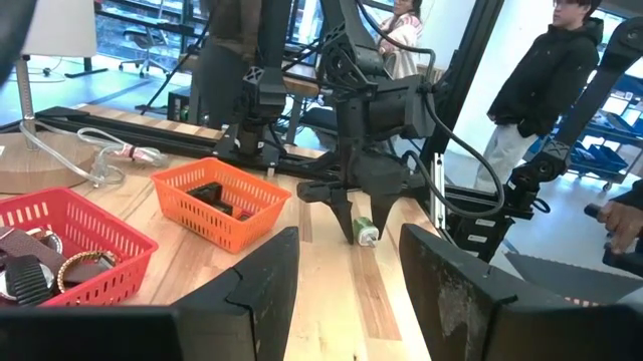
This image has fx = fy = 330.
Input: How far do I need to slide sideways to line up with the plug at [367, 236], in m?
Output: 0.051 meters right
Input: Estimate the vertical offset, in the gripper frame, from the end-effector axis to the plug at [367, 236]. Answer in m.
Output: 0.176 meters down
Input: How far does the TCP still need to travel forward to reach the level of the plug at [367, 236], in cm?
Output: 31.9 centimeters
